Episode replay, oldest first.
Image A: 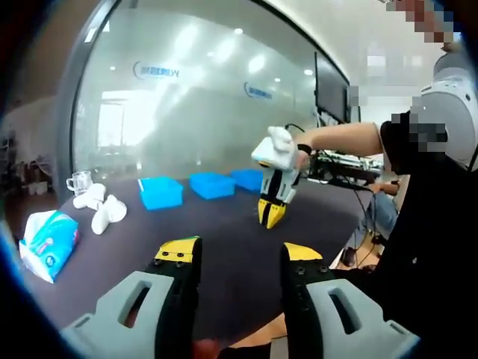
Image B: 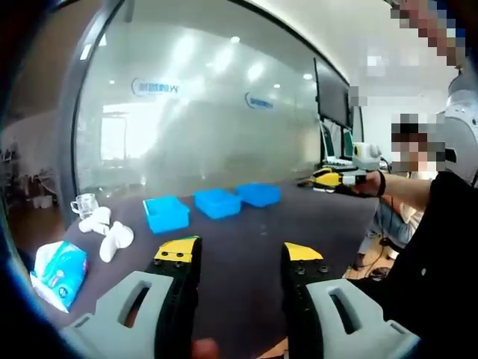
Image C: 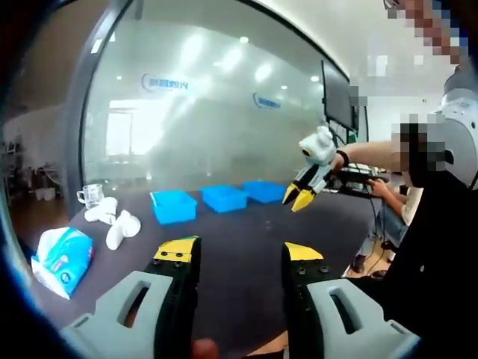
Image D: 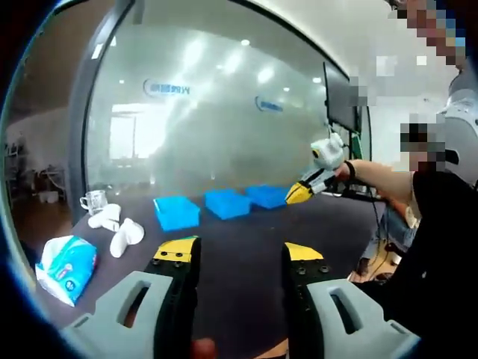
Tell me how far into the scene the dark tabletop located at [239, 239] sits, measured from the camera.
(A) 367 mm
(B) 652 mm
A
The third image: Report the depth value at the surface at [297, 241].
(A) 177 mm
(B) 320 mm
B
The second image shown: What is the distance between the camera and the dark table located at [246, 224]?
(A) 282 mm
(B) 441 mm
B
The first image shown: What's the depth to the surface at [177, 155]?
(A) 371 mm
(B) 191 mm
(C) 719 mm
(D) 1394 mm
C
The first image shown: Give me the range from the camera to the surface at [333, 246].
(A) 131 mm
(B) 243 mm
B
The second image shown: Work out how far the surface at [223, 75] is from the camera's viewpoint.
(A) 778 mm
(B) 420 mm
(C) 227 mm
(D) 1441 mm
A
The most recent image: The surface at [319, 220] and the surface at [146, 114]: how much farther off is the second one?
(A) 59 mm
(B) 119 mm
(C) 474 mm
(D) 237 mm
B
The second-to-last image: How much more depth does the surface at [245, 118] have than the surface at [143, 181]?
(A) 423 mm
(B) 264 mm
B
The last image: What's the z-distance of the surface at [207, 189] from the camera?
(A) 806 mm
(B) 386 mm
A
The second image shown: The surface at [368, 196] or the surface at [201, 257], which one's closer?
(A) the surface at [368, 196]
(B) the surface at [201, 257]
B
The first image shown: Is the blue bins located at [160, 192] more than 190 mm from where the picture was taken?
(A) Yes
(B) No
A
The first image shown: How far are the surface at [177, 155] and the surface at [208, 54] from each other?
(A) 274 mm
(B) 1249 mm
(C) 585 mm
C
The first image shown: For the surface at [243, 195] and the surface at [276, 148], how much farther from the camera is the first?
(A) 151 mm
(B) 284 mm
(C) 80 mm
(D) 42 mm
B
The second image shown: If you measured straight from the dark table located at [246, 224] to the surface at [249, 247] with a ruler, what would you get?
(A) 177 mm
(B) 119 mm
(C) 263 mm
B
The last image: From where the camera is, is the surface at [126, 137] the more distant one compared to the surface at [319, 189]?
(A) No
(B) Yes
B
